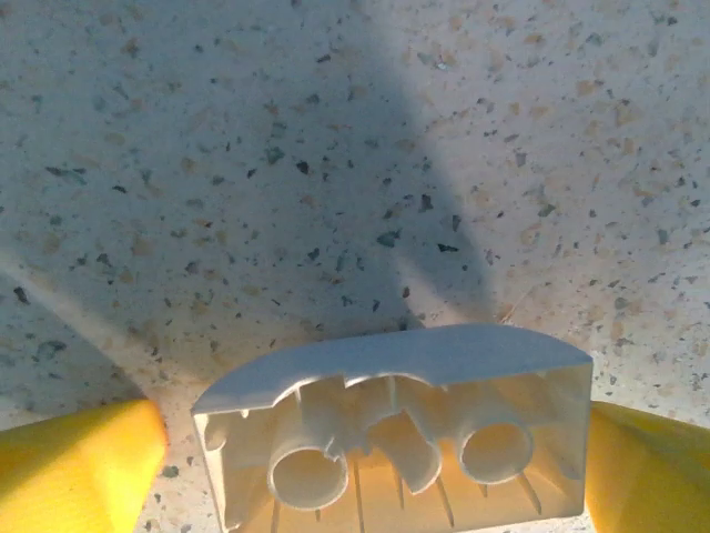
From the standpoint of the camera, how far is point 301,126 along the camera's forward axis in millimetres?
77

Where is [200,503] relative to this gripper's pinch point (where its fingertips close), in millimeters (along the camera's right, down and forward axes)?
(-37, 20, 5)

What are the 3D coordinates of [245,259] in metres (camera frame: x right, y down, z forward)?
(-0.021, -0.001, 0.083)

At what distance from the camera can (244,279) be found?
8.4cm

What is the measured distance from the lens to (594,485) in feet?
0.269

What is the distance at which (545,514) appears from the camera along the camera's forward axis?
0.253 ft

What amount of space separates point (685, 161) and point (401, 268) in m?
0.060

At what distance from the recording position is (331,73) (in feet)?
0.247

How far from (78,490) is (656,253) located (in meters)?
0.116

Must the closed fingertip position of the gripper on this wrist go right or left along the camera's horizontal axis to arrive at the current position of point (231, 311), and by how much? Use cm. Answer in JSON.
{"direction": "left", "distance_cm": 2.6}

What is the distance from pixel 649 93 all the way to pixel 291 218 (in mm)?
71

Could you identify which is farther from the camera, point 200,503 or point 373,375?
point 200,503

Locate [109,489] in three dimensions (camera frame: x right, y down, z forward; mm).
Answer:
(-43, 39, 76)

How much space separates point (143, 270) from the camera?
0.082 metres

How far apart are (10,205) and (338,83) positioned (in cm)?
6.3

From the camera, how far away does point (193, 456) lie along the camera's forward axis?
0.095 m

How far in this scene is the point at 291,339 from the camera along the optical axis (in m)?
0.089

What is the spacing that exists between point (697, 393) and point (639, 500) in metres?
0.046

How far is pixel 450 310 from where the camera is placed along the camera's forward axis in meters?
0.089

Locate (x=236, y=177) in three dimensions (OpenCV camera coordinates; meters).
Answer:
(-0.022, -0.016, 0.079)

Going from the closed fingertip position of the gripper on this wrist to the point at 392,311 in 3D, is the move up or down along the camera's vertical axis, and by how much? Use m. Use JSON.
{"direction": "up", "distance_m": 0.025}

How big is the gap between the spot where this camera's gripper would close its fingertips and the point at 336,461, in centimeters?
2.0

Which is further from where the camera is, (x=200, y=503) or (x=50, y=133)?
(x=200, y=503)
